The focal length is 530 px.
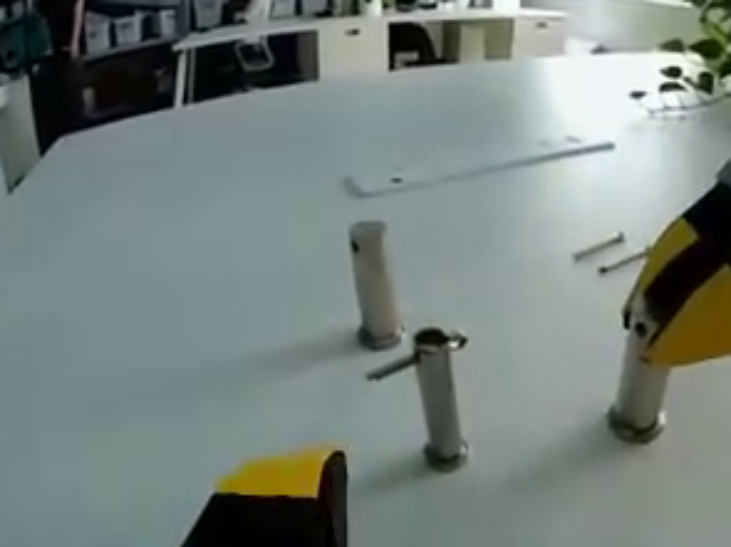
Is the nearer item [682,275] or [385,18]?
[682,275]

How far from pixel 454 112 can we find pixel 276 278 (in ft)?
1.461

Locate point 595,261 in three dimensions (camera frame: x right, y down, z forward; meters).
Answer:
(0.152, -0.007, 0.325)

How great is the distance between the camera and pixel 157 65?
4489mm

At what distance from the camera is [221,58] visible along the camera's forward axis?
3975 mm

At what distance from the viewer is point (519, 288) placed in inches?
12.17

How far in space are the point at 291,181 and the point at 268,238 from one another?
11.9cm

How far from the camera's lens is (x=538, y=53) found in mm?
3025

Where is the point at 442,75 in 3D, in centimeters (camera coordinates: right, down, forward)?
(13.4, -37.9, 95.4)

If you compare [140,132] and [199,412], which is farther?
[140,132]

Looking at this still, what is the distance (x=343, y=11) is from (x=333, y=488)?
3.714 m

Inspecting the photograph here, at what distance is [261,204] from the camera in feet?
1.535

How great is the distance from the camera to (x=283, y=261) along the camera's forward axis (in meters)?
0.374

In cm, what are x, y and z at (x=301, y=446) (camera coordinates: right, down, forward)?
(-3.3, 7.6, 22.6)

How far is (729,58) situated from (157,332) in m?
0.783

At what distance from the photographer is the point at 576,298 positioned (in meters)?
0.292

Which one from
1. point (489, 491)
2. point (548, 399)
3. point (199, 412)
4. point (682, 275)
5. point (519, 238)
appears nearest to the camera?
point (682, 275)

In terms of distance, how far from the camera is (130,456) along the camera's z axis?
228 mm

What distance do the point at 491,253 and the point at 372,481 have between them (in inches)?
7.70

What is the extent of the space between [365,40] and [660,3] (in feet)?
6.153

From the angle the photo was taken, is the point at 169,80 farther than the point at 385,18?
Yes

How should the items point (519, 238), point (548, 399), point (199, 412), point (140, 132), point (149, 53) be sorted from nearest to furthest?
point (548, 399), point (199, 412), point (519, 238), point (140, 132), point (149, 53)

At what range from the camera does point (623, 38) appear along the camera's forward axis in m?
2.993
